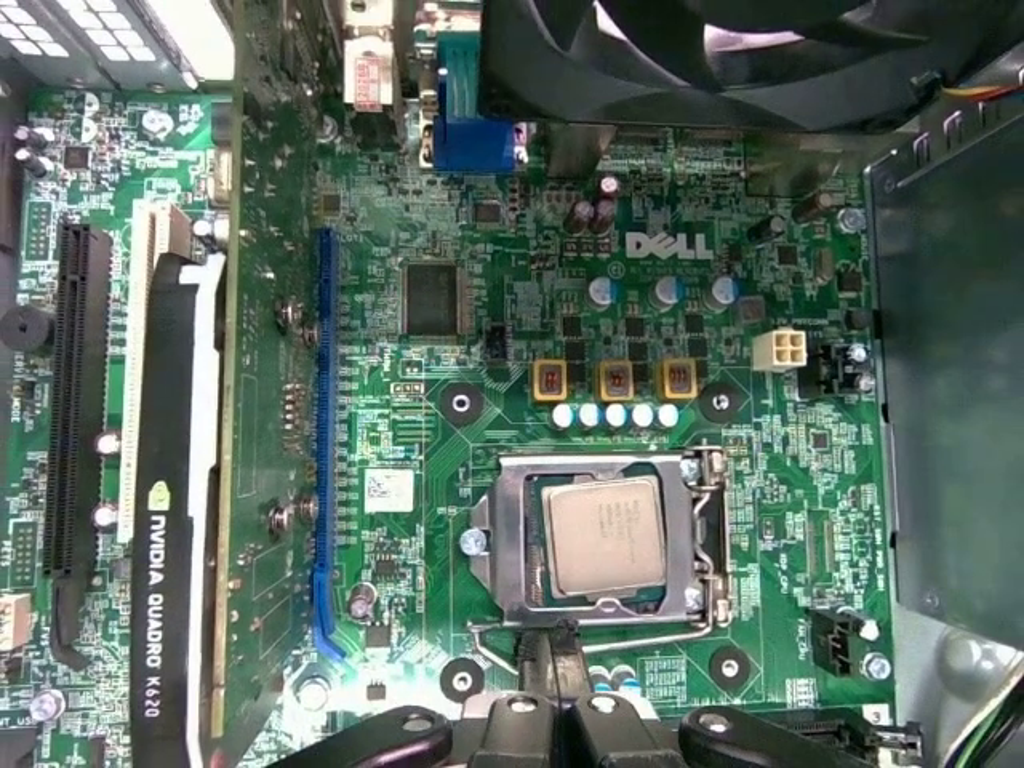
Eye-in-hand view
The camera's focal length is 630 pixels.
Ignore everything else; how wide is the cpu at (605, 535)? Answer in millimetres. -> approx. 31 millimetres
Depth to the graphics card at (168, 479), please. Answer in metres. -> approx. 0.102 metres
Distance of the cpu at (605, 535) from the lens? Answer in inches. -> approx. 6.8 inches
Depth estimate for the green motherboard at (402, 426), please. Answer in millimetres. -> approx. 176 millimetres
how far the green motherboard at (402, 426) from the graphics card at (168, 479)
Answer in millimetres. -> approx. 78 millimetres
